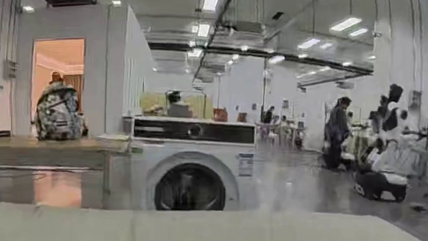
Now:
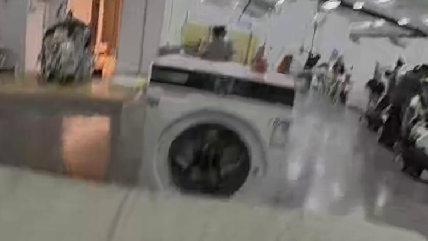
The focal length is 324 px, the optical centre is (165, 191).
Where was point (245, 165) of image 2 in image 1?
[220, 200]
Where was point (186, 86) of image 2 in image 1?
[162, 136]
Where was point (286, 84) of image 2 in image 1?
[249, 125]
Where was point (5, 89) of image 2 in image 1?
[9, 145]
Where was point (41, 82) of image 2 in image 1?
[39, 141]
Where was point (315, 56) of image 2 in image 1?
[268, 110]
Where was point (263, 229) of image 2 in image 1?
[247, 224]
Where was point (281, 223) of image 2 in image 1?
[260, 220]
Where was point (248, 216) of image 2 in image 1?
[233, 219]
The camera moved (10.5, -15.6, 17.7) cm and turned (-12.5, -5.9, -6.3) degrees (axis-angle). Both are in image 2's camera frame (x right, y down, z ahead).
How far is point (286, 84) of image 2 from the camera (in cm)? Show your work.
Match in image 1: (249, 125)
Lens distortion: too large to triangulate
Depth by eye ≈ 114.8 cm
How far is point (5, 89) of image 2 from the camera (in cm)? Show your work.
Match in image 1: (9, 145)
Lens distortion: too large to triangulate
Depth by eye ≈ 109.3 cm
